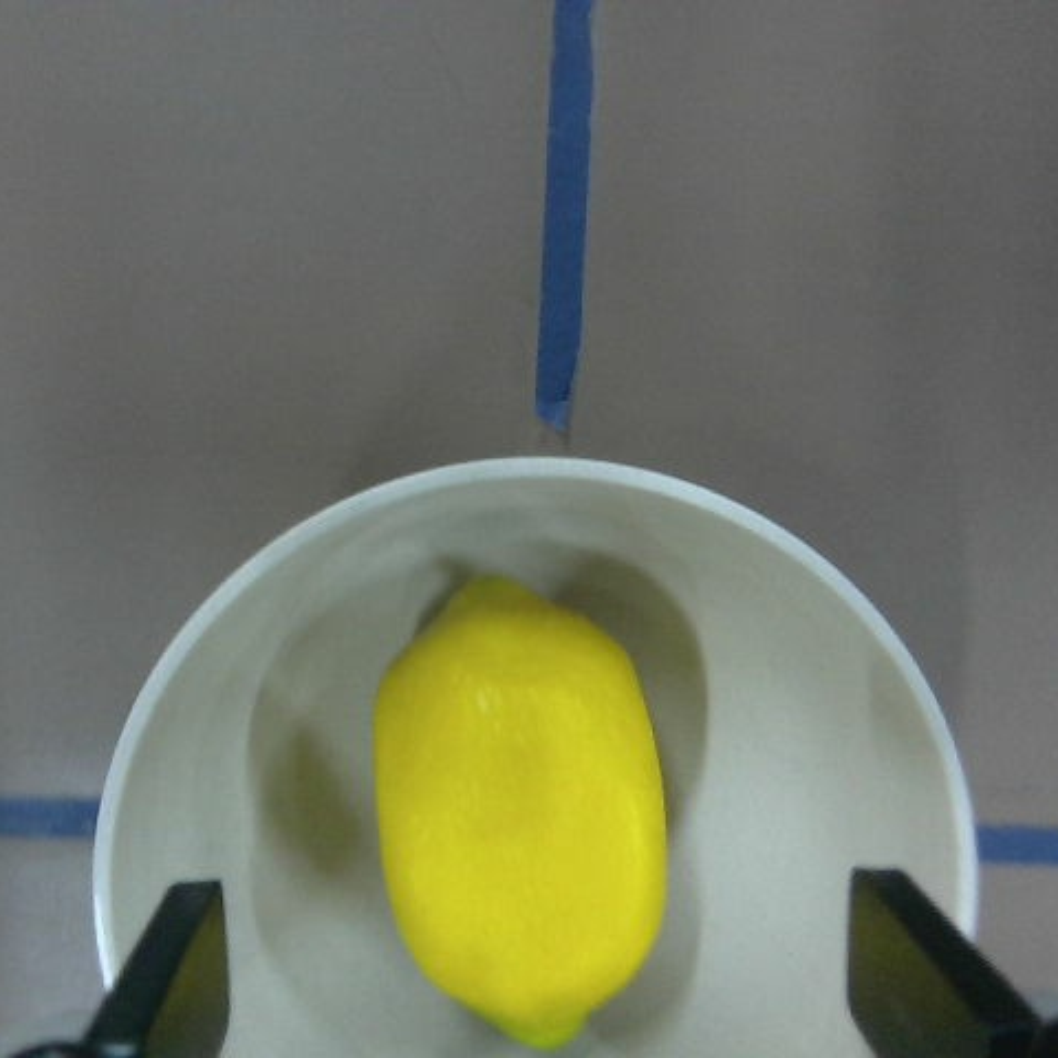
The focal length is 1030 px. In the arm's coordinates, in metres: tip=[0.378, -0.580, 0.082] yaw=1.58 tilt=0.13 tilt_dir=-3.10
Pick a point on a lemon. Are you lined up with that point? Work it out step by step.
Lemon: pixel (521, 803)
Spot straight below the gripper: (520, 849)
Gap right in the image ~ 0.001 m
Gap up in the image ~ 0.008 m
Image right, in the arm's axes = (cos(yaw), sin(yaw)) = (cos(1.58), sin(1.58)) = (-0.009, 1.000)
Image up, in the arm's axes = (-sin(yaw), cos(yaw)) = (-1.000, -0.009)
Move = gap right * image right + gap up * image up = 0.001 * (-0.009, 1.000) + 0.008 * (-1.000, -0.009) = (-0.008, 0.001) m
New position = tip + move = (0.378, -0.580) + (-0.008, 0.001) = (0.370, -0.579) m
Distance to move = sqrt((-0.008)**2 + 0.001**2) = 0.008 m
Lined up (within 0.02 m)? 0.008 < 0.02, so yes
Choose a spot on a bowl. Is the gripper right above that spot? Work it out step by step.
Bowl: pixel (810, 761)
Spot straight below the gripper: (520, 849)
Gap right in the image ~ 0.060 m
Gap up in the image ~ 0.009 m
Image right, in the arm's axes = (cos(yaw), sin(yaw)) = (cos(1.58), sin(1.58)) = (-0.009, 1.000)
Image up, in the arm's axes = (-sin(yaw), cos(yaw)) = (-1.000, -0.009)
Move = gap right * image right + gap up * image up = 0.060 * (-0.009, 1.000) + 0.009 * (-1.000, -0.009) = (-0.010, 0.060) m
New position = tip + move = (0.378, -0.580) + (-0.010, 0.060) = (0.368, -0.520) m
Distance to move = sqrt((-0.010)**2 + 0.060**2) = 0.061 m
Lined up (within 0.02 m)? 0.061 >= 0.02, so no
